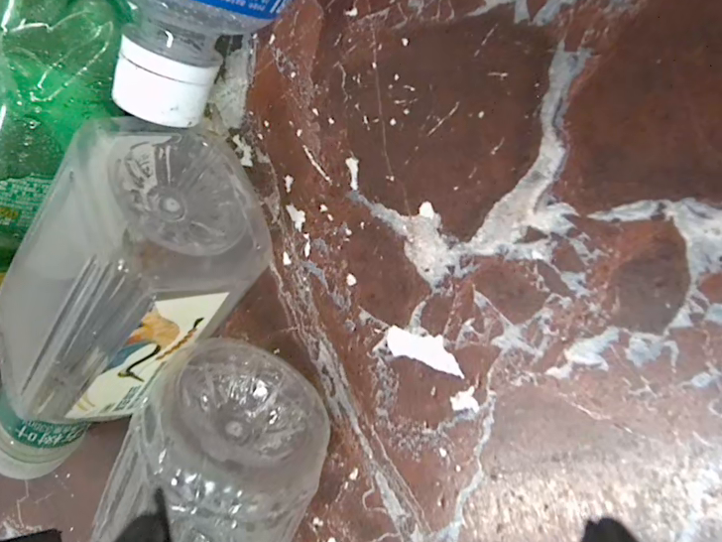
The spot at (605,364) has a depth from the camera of 0.193 metres.
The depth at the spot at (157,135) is 0.212 metres.
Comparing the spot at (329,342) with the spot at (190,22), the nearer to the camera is the spot at (190,22).
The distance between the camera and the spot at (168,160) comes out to 0.212 metres.
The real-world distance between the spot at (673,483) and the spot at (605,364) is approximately 0.033 metres.
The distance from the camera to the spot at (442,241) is 0.211 metres.
